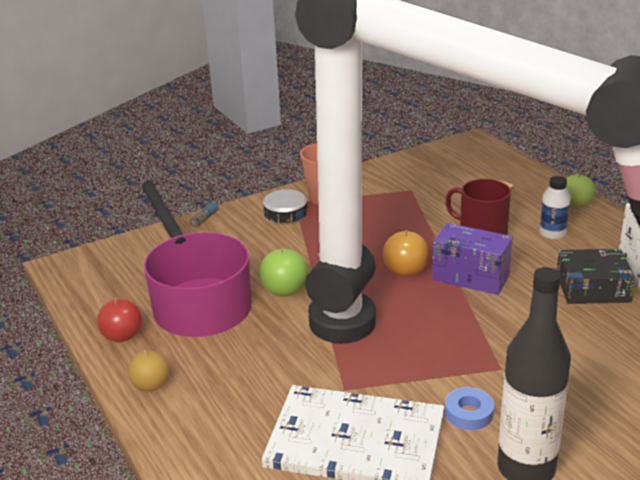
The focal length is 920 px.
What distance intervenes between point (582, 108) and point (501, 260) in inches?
17.73

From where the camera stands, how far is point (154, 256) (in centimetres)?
152.5

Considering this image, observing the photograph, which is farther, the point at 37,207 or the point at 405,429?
the point at 37,207

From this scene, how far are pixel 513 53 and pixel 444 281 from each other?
0.551 meters

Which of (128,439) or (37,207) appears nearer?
(128,439)

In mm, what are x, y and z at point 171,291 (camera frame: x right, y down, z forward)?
(-230, 80, 1427)

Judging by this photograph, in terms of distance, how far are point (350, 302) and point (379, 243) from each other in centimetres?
31.6

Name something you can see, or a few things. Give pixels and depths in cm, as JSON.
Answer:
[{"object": "box", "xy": [472, 258], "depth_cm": 152.0}, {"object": "bottle", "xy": [555, 209], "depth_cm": 164.8}]

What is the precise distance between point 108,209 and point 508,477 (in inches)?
92.80

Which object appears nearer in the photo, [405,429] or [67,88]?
[405,429]

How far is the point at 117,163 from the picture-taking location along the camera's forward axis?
3.591 meters

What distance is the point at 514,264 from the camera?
5.291ft

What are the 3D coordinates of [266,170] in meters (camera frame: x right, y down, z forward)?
(-0.203, -0.264, 3.490)

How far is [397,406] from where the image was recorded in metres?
1.291

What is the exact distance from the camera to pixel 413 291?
61.15 inches

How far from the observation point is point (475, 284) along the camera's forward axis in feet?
5.062

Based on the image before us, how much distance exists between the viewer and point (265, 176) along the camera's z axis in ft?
11.315

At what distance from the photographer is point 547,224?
1671mm
